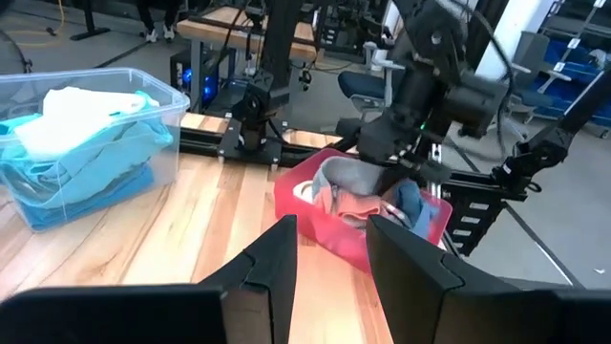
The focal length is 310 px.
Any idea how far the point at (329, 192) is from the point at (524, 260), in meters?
1.862
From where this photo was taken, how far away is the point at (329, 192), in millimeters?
472
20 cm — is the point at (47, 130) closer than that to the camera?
no
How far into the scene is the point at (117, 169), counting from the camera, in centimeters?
43.7
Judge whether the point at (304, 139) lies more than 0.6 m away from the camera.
yes
